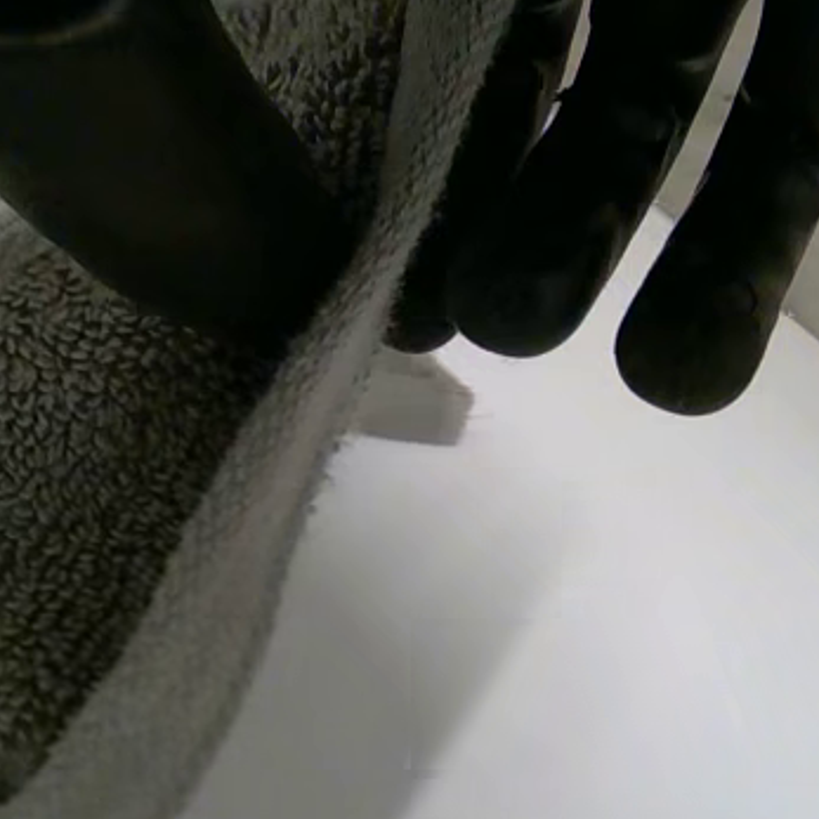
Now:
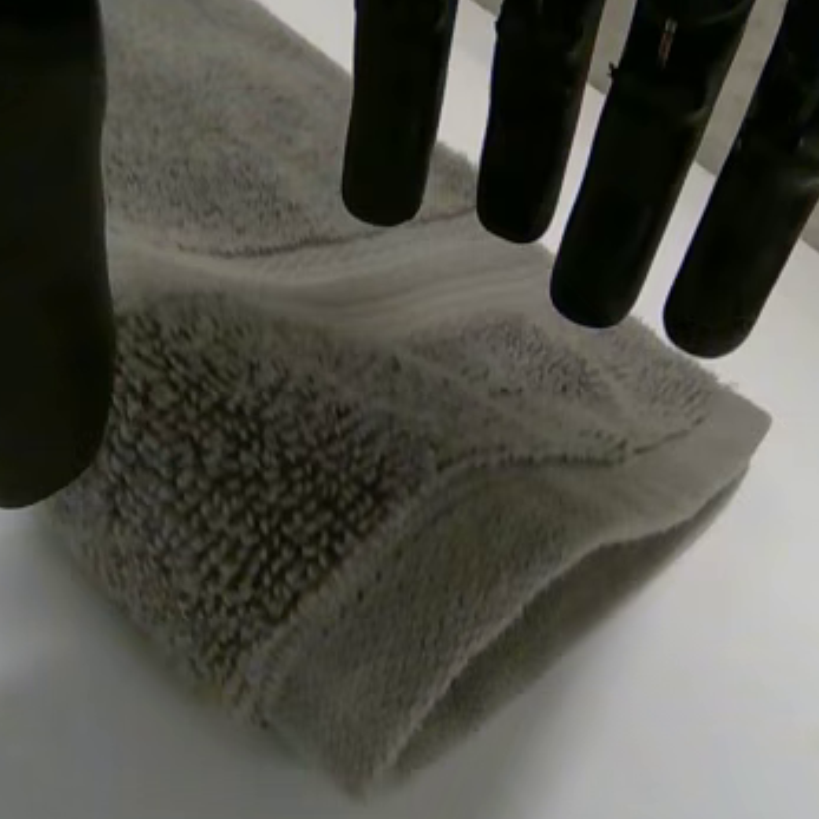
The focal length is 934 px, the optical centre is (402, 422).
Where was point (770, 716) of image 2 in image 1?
[611, 797]
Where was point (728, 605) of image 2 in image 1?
[583, 687]
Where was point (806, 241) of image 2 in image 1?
hidden
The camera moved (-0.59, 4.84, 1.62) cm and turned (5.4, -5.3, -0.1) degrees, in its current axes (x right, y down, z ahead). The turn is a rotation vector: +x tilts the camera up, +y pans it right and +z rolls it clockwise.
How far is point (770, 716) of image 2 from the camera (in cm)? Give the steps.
Same point in image 1: (611, 797)
Lens distortion: small
Corrected for the turn = (611, 797) rotated by (-5.4, 5.3, 0.1) degrees = (715, 916)
Disparity in y = 916 − 716 = 200 px
Pixels from centre = 916 − 422 = 494 px
Depth = (focal length × move down − pixels from centre × move ahead) / disparity = (934 × 4.84 − 494 × 1.62) / 200 = (4520.56 − 800.28) / 200 = 3720.28 / 200 = 18.6 cm
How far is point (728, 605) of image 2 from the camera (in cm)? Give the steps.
Same point in image 1: (583, 687)
Lens distortion: small
Corrected for the turn = (583, 687) rotated by (-5.4, 5.3, 0.1) degrees = (682, 793)
Disparity in y = 793 − 605 = 188 px
Pixels from centre = 793 − 422 = 371 px
Depth = (focal length × move down − pixels from centre × move ahead) / disparity = (934 × 4.84 − 371 × 1.62) / 188 = (4520.56 − 601.02) / 188 = 3919.54 / 188 = 20.8 cm
